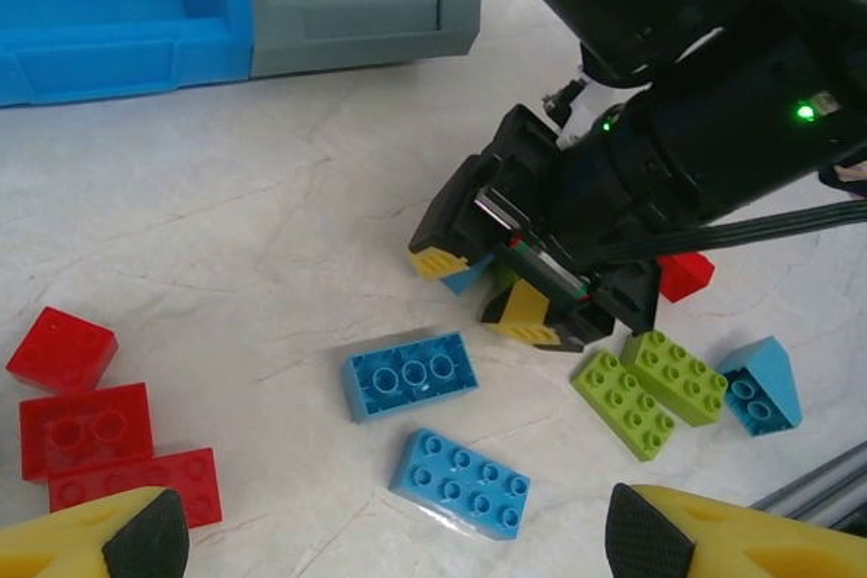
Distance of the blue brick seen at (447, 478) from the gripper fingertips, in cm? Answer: About 19.2 cm
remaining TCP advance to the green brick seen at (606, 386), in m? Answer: About 0.214 m
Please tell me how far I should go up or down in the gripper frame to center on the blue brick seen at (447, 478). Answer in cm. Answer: 12.6 cm down
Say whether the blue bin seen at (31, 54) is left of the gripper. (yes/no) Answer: Yes
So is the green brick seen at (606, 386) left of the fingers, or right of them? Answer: Right
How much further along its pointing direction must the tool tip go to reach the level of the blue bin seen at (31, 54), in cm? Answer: About 21.4 cm
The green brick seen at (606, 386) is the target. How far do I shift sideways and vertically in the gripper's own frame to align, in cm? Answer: 12.7 cm to the right and 12.1 cm down
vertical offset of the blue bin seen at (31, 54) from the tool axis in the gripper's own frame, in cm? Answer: 6.0 cm up
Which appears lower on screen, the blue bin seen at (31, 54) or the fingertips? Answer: The fingertips
